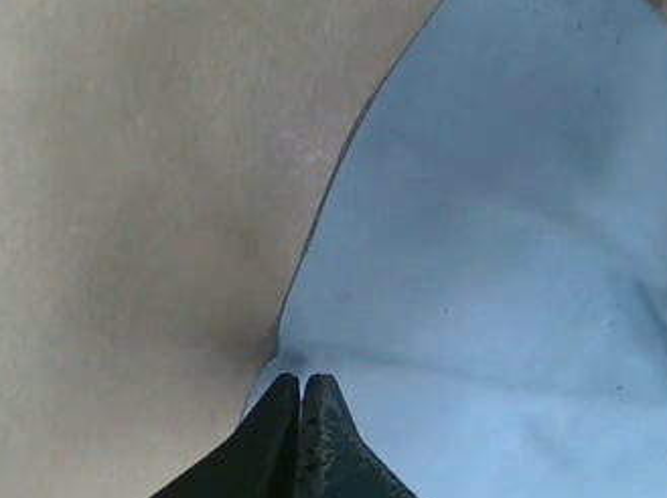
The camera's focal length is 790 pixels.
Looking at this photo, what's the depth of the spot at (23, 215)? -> 127 millimeters
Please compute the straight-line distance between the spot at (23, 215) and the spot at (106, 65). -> 28 millimeters
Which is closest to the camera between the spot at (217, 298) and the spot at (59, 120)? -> the spot at (59, 120)
